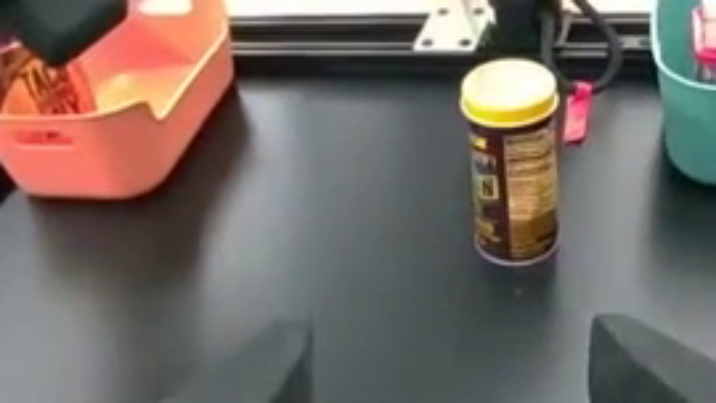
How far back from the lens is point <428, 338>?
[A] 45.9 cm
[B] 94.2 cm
[A]
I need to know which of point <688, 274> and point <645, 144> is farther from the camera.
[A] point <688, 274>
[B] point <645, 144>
[B]
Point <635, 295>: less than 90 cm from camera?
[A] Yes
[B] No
[A]
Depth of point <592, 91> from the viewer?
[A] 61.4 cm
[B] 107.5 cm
[A]
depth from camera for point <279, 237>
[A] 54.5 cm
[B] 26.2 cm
[A]
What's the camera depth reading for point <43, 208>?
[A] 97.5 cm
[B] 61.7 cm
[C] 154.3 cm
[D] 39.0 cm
[B]
